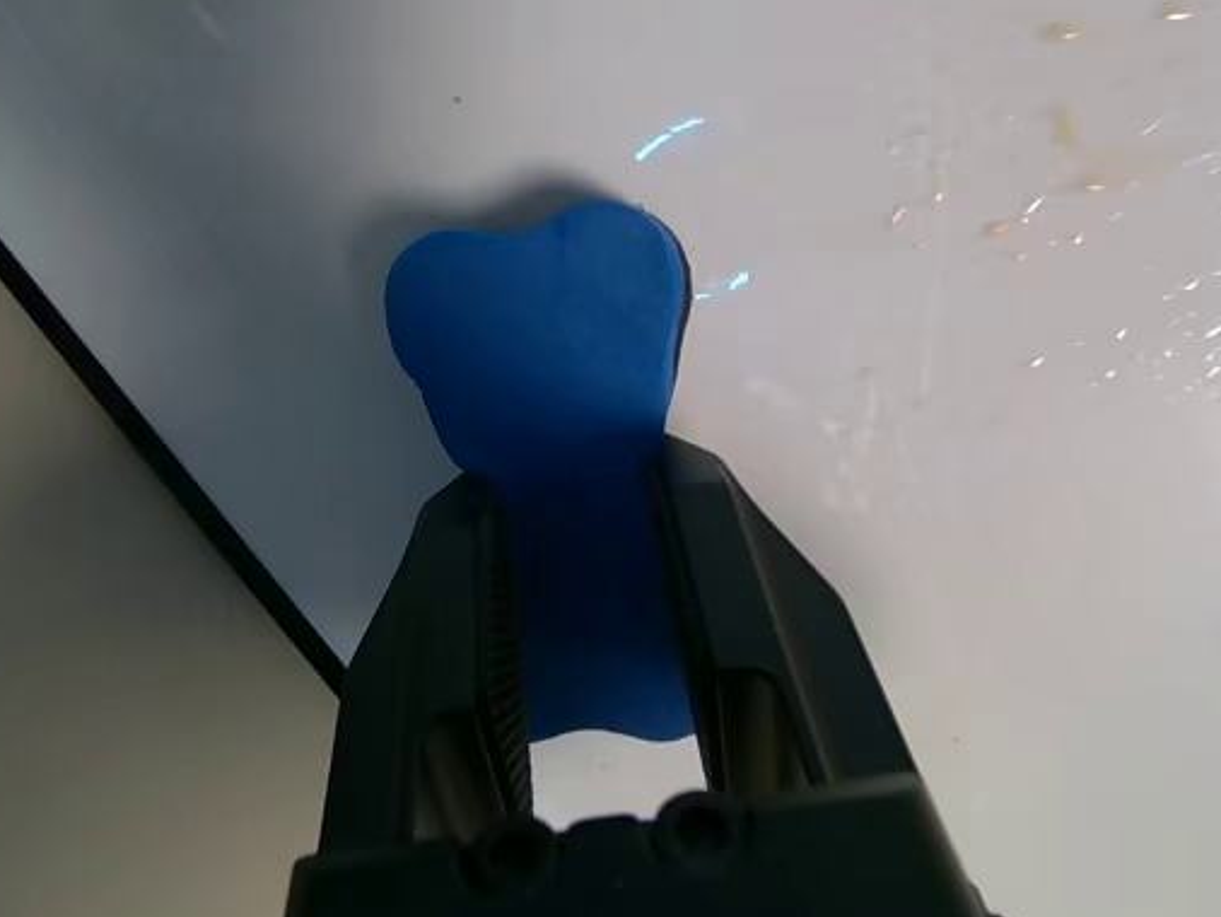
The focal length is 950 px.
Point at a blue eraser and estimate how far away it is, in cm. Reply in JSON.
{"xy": [546, 346], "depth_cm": 12.6}
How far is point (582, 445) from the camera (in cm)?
12.8
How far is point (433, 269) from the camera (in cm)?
12.9
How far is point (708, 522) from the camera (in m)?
0.108
